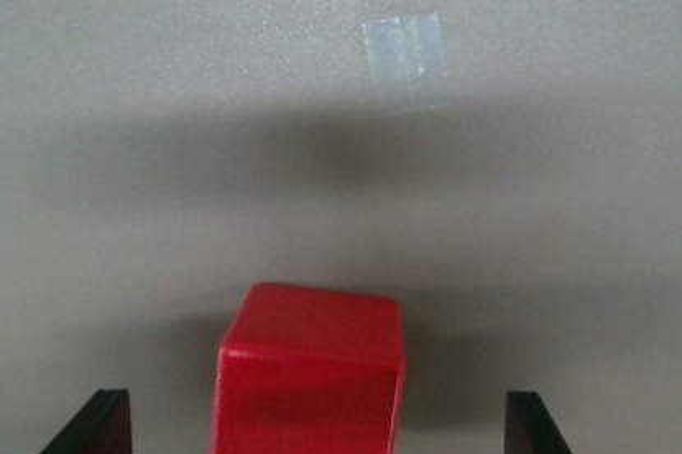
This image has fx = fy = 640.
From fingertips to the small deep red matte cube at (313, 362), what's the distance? approx 0.4 in
